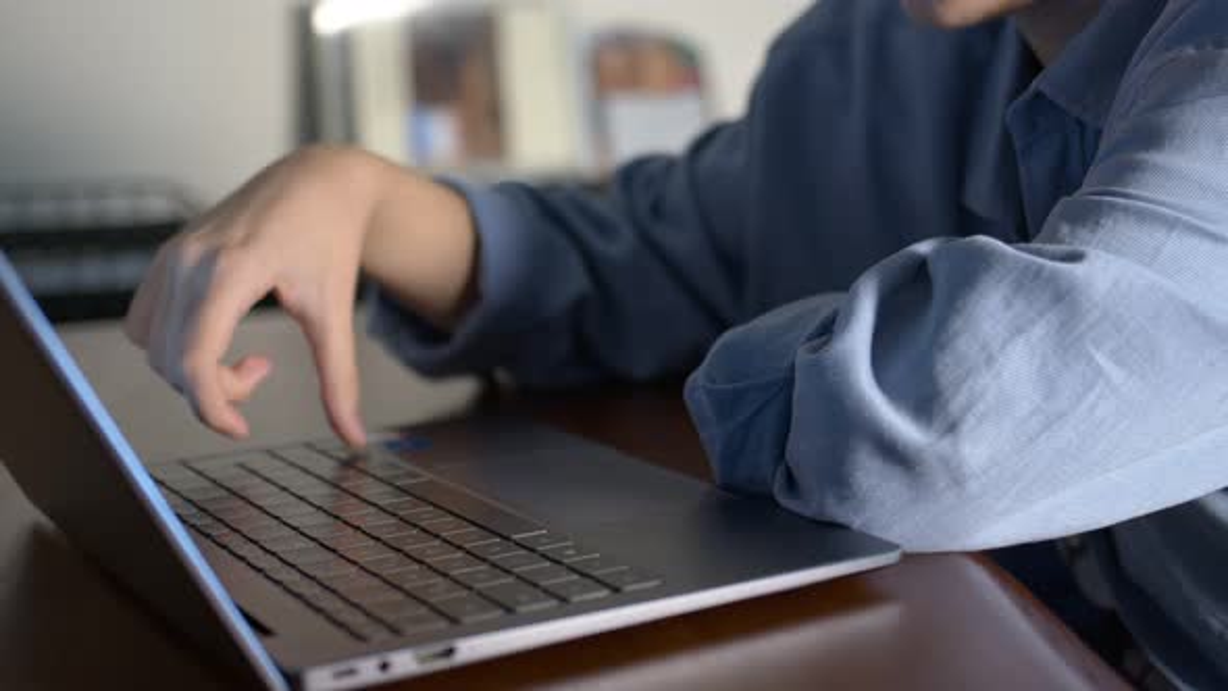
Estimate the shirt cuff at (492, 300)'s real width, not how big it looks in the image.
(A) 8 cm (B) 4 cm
A
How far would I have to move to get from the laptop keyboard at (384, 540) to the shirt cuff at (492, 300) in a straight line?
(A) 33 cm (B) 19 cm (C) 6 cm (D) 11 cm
A
